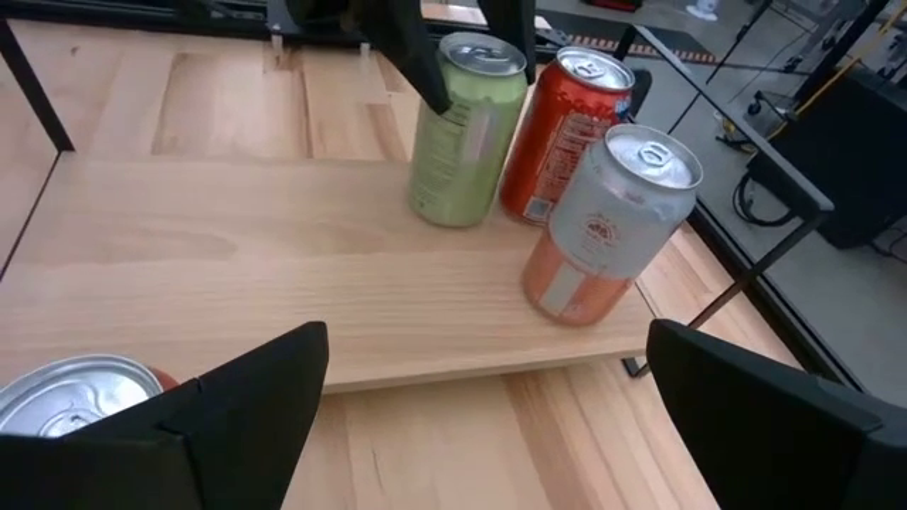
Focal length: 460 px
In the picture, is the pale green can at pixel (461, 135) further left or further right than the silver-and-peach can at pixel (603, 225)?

Left.

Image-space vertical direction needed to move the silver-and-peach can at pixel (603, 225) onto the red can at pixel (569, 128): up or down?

Up.

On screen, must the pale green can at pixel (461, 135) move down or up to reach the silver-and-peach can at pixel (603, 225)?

Down.

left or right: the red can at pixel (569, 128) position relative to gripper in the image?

Right.

